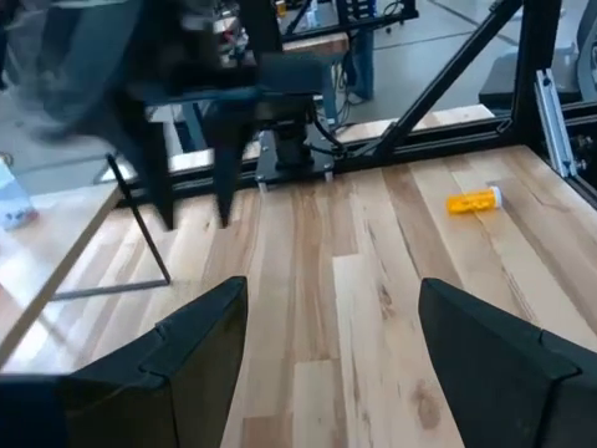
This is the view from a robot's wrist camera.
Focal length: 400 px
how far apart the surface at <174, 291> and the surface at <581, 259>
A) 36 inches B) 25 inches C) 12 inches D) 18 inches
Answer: D
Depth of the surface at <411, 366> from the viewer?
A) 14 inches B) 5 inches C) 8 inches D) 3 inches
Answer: A
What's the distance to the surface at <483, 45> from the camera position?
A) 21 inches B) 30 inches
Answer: A
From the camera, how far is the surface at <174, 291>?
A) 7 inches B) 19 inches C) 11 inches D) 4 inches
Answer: B
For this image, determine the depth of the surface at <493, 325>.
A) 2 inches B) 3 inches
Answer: B
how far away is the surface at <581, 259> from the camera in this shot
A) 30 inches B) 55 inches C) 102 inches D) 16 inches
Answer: D
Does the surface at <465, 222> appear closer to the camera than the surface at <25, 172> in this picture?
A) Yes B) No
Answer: A
